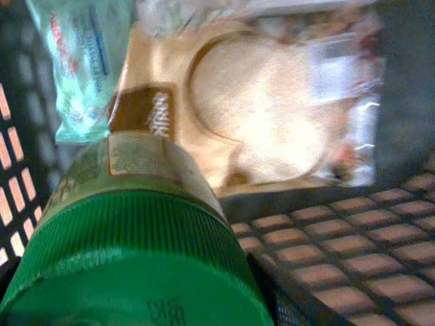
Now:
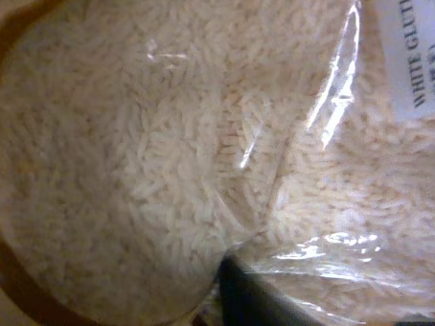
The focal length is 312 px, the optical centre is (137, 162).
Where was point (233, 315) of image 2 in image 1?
on the gripper
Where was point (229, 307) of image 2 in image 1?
on the gripper
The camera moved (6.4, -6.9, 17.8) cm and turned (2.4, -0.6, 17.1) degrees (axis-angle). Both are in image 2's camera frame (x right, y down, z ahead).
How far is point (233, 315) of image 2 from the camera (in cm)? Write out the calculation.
Match in image 1: it moves with the camera, so can't triangulate
Depth ~ 7.0 cm
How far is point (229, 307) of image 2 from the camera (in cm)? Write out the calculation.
Match in image 1: it moves with the camera, so can't triangulate
Depth ~ 7.2 cm
